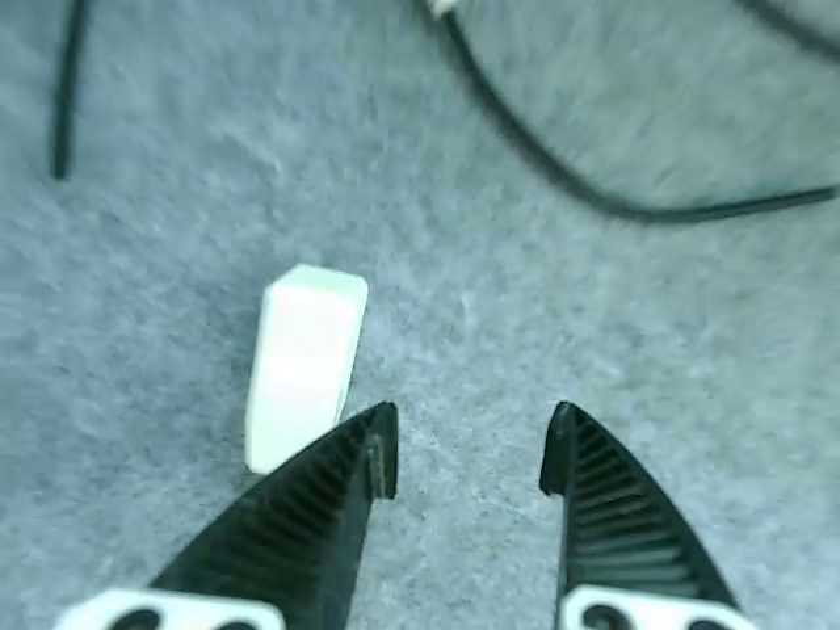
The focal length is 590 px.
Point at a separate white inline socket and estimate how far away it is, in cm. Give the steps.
Location: (313, 307)
Opposite edges: (254, 363), (348, 382)
Span in pixels = sqrt((348 - 254)**2 + (382 - 363)**2) = 96 px
True span ~ 2.3 cm
Depth = focal length * true span / span in pixels = 590 * 2.3 / 96 = 14.1 cm
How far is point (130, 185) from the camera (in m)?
0.154
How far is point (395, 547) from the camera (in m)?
0.175
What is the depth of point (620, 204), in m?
0.166
